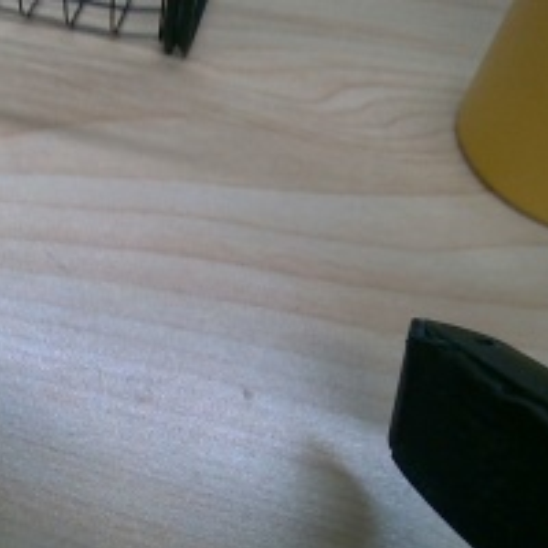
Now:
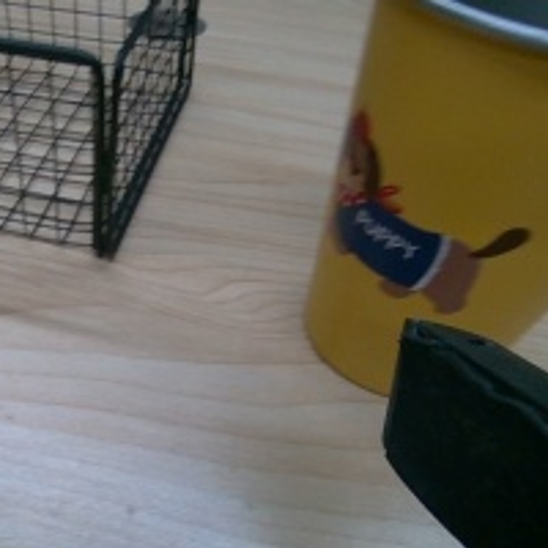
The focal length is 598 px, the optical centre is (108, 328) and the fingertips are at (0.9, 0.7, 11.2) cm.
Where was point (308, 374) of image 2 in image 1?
[469, 207]
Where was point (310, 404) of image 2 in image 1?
[478, 247]
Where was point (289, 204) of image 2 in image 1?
out of view
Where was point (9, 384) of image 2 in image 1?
[59, 222]
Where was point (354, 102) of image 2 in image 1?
out of view
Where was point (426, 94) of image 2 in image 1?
out of view
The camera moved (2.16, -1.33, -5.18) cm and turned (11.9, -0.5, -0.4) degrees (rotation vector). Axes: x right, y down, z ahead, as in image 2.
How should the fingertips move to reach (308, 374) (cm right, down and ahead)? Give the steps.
Same point in image 1: (469, 207)
Lens distortion: small
Without the rotation = (469, 207) rotated by (-11.9, 0.5, 0.4) degrees = (469, 335)
Parallax in x = 469 - 308 = 161 px
Pixels from centre = 469 - 108 = 361 px
Depth = (focal length · move right - pixels from centre · move ahead) / parallax = (598 · 2.16 - 361 · (-5.18)) / 161 = (1291.68 - (-1869.98)) / 161 = 3161.66 / 161 = 19.6 cm
Right of the camera = (x - centre x) · depth / focal length = (308 - 108) · 19.6 / 598 = 6.6 cm
Down from the camera = (y - centre y) · depth / focal length = (374 - 328) · 19.6 / 598 = 1.5 cm
From the fingertips = (right, down, depth) - fingertips = (6.6, 1.5, 19.6) - (0.9, 0.7, 11.2) = (5.7, 0.8, 8.4) cm
If I closed now, would that point be between the fingertips? no
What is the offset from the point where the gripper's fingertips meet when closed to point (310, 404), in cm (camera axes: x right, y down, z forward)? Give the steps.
Same point in image 1: (478, 247)
Lens distortion: small
Without the rotation = (478, 247) rotated by (-11.9, 0.5, 0.4) degrees = (483, 374)
Parallax in x = 483 - 310 = 173 px
Pixels from centre = 483 - 108 = 375 px
Depth = (focal length · move right - pixels from centre · move ahead) / parallax = (598 · 2.16 - 375 · (-5.18)) / 173 = (1291.68 - (-1942.5)) / 173 = 3234.18 / 173 = 18.7 cm
Right of the camera = (x - centre x) · depth / focal length = (310 - 108) · 18.7 / 598 = 6.3 cm
Down from the camera = (y - centre y) · depth / focal length = (404 - 328) · 18.7 / 598 = 2.4 cm
From the fingertips = (right, down, depth) - fingertips = (6.3, 2.4, 18.7) - (0.9, 0.7, 11.2) = (5.4, 1.7, 7.5) cm
If I closed now, would that point be between the fingertips? no
